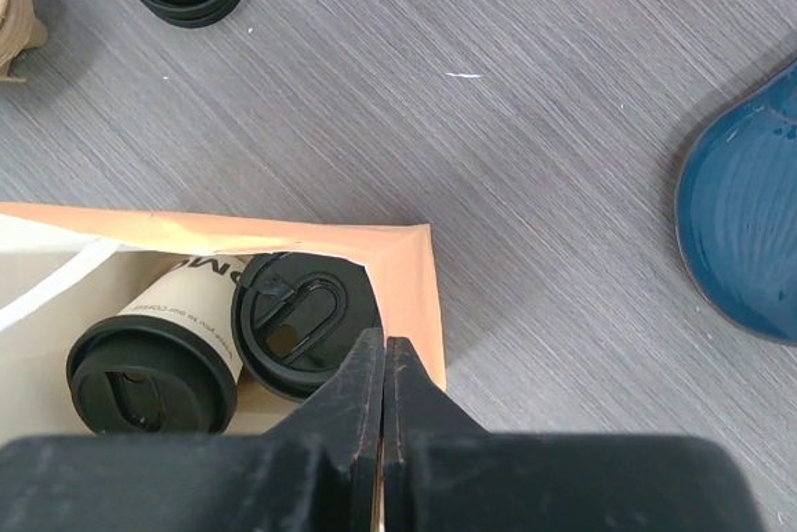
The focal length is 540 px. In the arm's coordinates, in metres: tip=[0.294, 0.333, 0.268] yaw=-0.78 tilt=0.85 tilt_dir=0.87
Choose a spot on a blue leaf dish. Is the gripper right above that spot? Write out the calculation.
Blue leaf dish: pixel (756, 187)
Going straight down, the gripper lands at: (418, 298)
Offset right in the picture ≈ 0.225 m
Offset up in the picture ≈ 0.079 m
Picture right, in the arm's axes = (cos(yaw), sin(yaw)) = (cos(-0.78), sin(-0.78)) = (0.711, -0.703)
Picture up, in the arm's axes = (-sin(yaw), cos(yaw)) = (0.703, 0.711)
Move = offset right · picture right + offset up · picture up = 0.225 · (0.711, -0.703) + 0.079 · (0.703, 0.711) = (0.216, -0.102) m
New position = tip + move = (0.294, 0.333) + (0.216, -0.102) = (0.510, 0.231) m
Length of the move = √(0.216² + (-0.102)²) = 0.239 m
Lined up (within 0.02 m)? 0.239 ≥ 0.02, so no
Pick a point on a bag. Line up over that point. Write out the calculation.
Bag: pixel (40, 272)
Going straight down, the gripper lands at: (418, 298)
Offset right in the picture ≈ -0.187 m
Offset up in the picture ≈ 0.018 m
Picture right, in the arm's axes = (cos(yaw), sin(yaw)) = (cos(-0.78), sin(-0.78)) = (0.711, -0.703)
Picture up, in the arm's axes = (-sin(yaw), cos(yaw)) = (0.703, 0.711)
Move = offset right · picture right + offset up · picture up = -0.187 · (0.711, -0.703) + 0.018 · (0.703, 0.711) = (-0.120, 0.144) m
New position = tip + move = (0.294, 0.333) + (-0.120, 0.144) = (0.174, 0.477) m
Length of the move = √((-0.120)² + 0.144²) = 0.187 m
Lined up before the move (within 0.02 m)? 0.187 ≥ 0.02, so no
